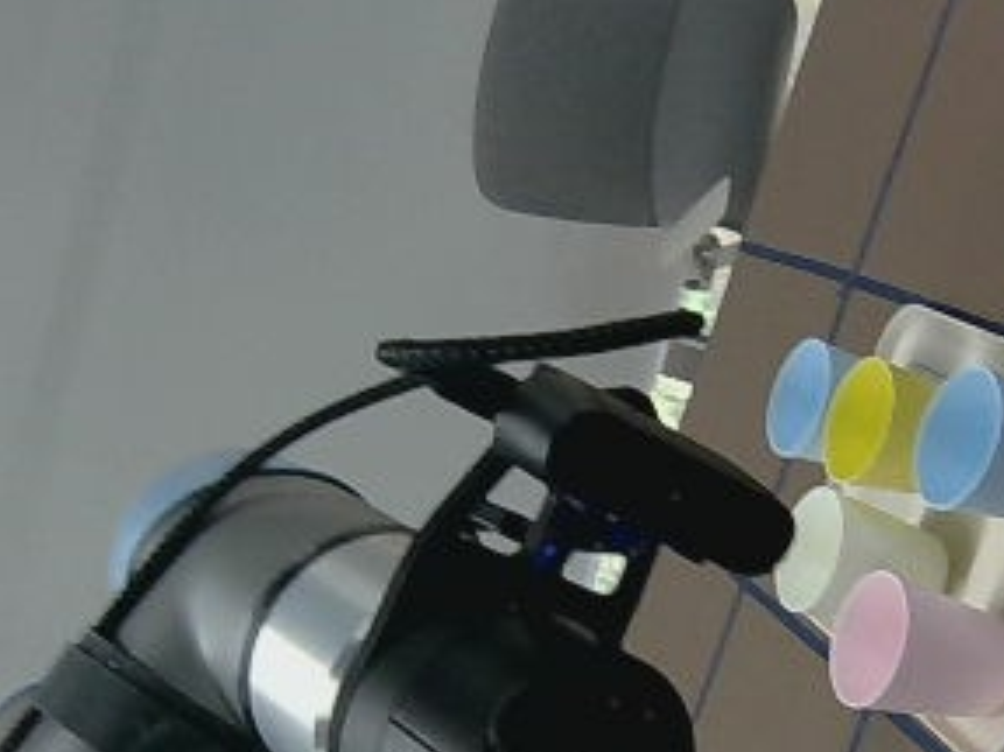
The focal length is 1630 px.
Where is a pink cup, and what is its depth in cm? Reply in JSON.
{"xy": [911, 648], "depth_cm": 85.3}
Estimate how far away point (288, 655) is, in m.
0.398
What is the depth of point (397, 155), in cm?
223.9
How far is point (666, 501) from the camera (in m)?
0.362
